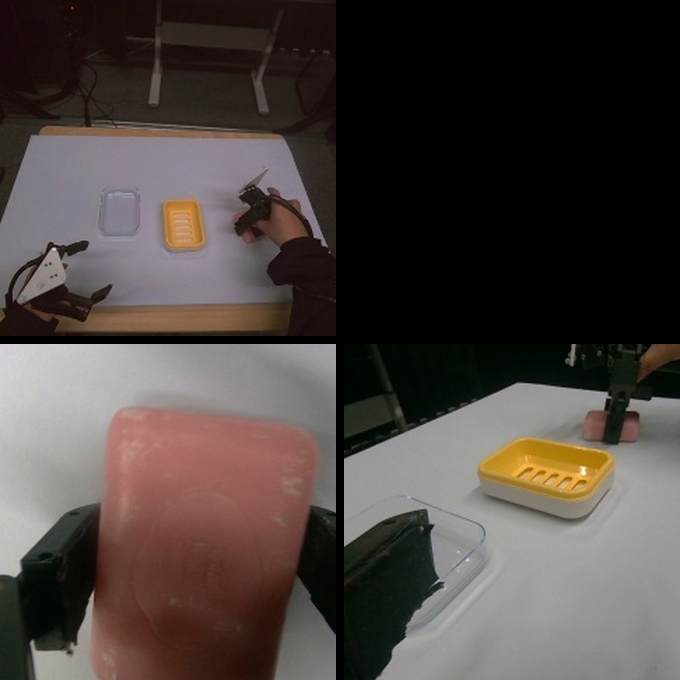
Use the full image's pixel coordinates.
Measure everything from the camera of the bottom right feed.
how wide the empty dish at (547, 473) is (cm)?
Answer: 13.8 centimeters
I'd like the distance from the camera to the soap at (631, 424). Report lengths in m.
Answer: 0.412 meters
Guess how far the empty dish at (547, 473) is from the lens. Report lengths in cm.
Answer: 35.1 centimeters
